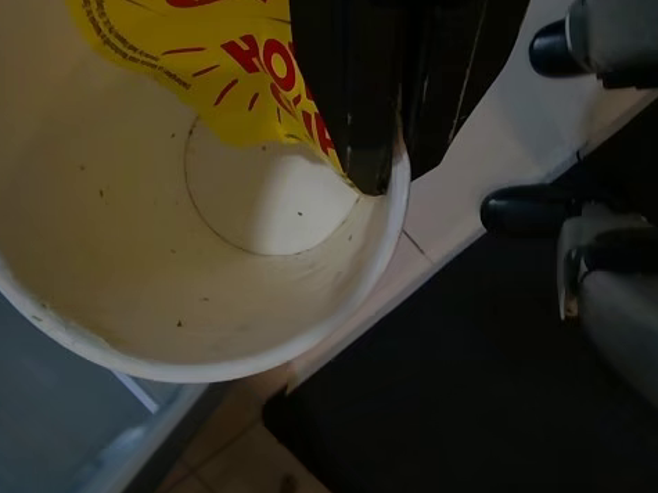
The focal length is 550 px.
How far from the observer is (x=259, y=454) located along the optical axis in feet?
2.91

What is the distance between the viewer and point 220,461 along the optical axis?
2.946 ft

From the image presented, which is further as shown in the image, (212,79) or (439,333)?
(439,333)

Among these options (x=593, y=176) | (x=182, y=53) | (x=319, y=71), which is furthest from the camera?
(x=593, y=176)

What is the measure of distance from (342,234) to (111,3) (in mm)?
74

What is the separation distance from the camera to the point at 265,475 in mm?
896

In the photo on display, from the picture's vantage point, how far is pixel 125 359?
0.09 metres

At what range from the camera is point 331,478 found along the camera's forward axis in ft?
2.89

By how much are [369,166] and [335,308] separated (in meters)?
0.03

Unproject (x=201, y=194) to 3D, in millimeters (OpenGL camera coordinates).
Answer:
(-38, 15, -162)

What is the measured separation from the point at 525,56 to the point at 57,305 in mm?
728

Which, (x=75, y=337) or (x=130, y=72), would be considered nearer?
(x=75, y=337)

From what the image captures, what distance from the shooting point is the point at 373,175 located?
9.2cm

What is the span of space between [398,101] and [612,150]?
754 millimetres

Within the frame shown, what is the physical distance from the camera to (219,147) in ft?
0.53

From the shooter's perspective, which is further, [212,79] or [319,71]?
[212,79]

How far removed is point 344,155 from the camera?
88 mm

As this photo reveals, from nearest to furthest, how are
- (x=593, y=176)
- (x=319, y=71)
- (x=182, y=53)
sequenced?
(x=319, y=71)
(x=182, y=53)
(x=593, y=176)

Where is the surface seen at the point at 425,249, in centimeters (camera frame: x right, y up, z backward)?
(13.8, -0.6, -78.7)

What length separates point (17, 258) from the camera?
0.10 m

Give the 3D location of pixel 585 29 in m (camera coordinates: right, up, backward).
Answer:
(0.185, 0.157, -0.396)

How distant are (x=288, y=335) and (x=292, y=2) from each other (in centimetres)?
5.6

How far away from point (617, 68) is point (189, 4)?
347 millimetres
